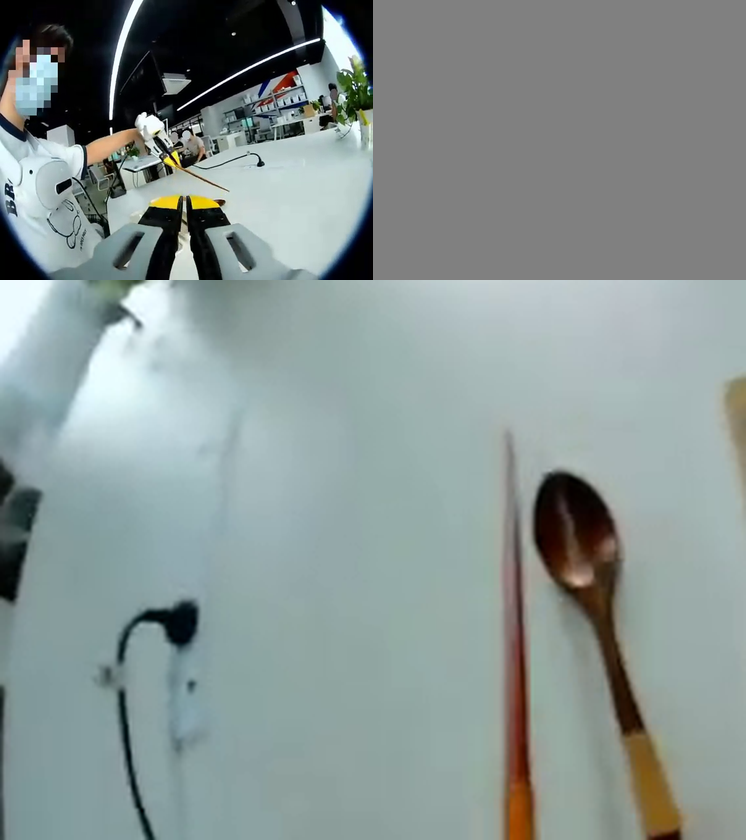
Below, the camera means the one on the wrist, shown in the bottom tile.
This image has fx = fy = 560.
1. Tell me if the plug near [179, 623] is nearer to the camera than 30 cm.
No.
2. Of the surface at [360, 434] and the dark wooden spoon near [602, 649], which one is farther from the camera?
The surface at [360, 434].
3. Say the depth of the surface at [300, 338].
49.2 cm.
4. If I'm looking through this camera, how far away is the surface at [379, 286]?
45.5 cm.
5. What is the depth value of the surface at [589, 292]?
31.4 cm.
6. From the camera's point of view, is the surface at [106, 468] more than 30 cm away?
Yes.
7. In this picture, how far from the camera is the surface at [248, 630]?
37.9 cm.
